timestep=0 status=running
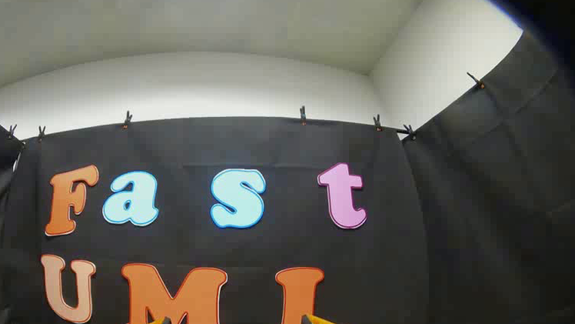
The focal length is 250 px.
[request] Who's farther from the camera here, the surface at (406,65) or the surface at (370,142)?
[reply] the surface at (406,65)
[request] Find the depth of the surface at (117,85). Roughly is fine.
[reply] around 160 centimeters
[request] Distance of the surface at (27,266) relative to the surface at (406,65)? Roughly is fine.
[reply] around 294 centimeters
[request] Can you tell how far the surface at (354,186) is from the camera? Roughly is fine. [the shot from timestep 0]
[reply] around 90 centimeters
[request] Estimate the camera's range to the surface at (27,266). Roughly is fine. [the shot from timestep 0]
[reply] around 49 centimeters
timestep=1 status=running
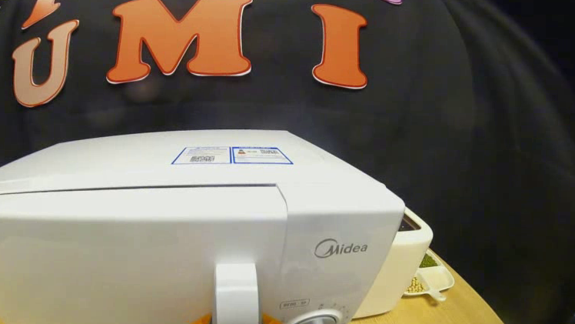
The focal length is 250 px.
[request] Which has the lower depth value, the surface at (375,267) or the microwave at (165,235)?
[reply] the microwave at (165,235)
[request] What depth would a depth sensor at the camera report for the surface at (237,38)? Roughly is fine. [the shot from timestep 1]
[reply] around 52 centimeters
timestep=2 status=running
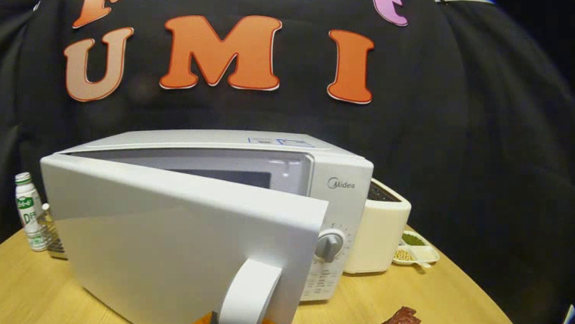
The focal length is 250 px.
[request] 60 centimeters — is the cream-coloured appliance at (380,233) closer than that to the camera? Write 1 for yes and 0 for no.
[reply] 1
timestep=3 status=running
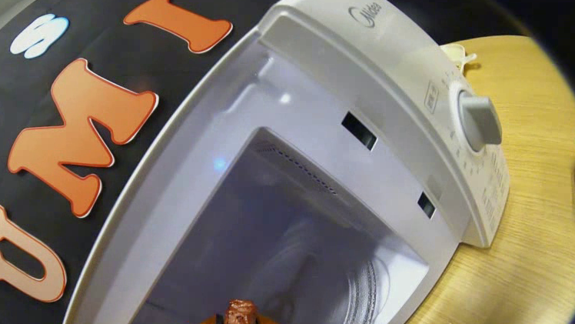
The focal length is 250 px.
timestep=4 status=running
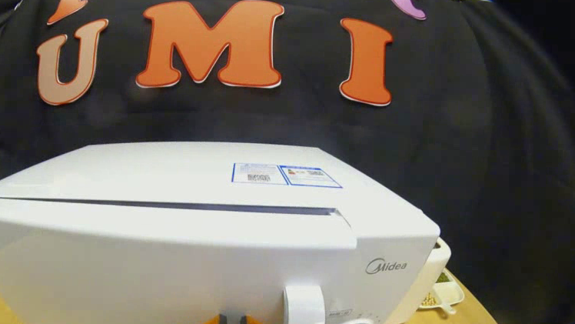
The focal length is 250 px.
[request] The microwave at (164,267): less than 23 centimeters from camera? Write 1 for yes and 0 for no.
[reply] 1
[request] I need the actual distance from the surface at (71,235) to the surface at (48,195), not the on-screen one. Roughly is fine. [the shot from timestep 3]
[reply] around 13 centimeters
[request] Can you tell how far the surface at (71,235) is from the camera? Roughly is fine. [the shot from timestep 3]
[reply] around 41 centimeters
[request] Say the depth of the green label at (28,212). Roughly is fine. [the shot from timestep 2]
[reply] around 30 centimeters
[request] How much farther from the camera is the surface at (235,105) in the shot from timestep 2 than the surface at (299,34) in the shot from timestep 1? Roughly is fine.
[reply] 17 centimeters
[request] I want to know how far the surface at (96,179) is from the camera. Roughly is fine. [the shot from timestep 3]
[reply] around 44 centimeters
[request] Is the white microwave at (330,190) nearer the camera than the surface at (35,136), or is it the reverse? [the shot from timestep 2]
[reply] the white microwave at (330,190)
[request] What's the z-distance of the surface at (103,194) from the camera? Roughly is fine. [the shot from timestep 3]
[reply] around 45 centimeters
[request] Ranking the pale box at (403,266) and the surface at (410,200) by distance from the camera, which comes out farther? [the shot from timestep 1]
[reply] the surface at (410,200)
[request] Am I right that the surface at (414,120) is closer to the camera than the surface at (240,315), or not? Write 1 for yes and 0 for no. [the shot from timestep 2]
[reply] 0
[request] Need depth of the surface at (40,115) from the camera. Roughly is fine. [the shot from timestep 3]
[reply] around 37 centimeters
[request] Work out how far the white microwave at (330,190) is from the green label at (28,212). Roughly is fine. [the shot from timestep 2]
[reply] around 56 centimeters
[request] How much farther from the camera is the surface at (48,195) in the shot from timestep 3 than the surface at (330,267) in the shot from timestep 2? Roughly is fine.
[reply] 8 centimeters
